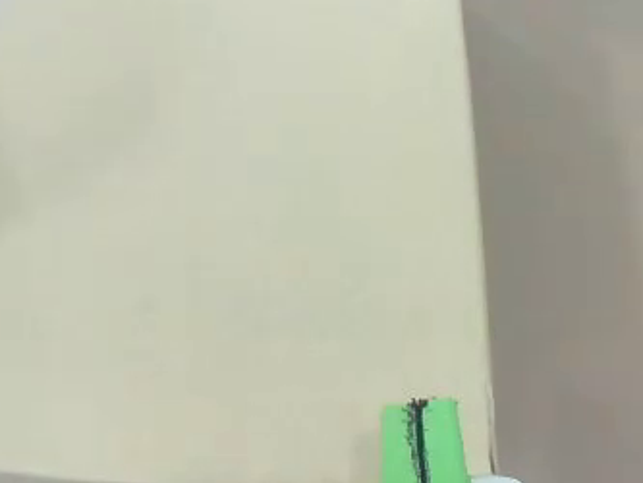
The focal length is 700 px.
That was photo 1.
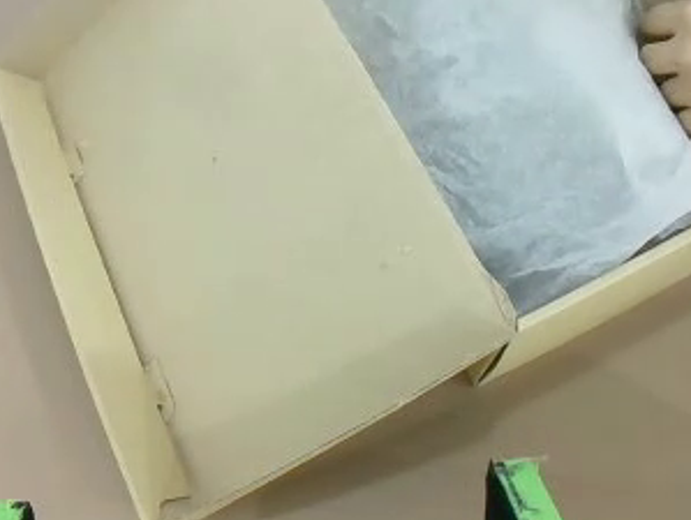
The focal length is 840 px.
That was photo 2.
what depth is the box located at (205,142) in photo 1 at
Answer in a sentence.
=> The photo places the box located at (205,142) in photo 1 at a depth of 26.3 cm.
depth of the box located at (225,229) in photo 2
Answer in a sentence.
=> The camera depth at the box located at (225,229) in photo 2 is 46.2 cm.
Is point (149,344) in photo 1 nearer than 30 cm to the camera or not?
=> yes
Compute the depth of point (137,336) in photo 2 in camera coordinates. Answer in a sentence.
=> By my estimate, point (137,336) in photo 2 is 50.0 cm from the camera.
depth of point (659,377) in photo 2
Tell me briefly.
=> The depth of point (659,377) in photo 2 is 49.0 cm.
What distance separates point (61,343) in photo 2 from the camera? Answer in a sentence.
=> Point (61,343) in photo 2 has a depth from the camera of 49.6 cm.
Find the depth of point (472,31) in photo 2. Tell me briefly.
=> Point (472,31) in photo 2 is at a depth of 46.8 cm.
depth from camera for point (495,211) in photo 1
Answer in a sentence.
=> Seen from the camera, point (495,211) in photo 1 lies at a depth of 37.6 cm.
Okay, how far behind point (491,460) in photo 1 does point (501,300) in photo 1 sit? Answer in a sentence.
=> The camera's distance to point (501,300) in photo 1 is greater than its distance to point (491,460) in photo 1 by 14.7 cm.
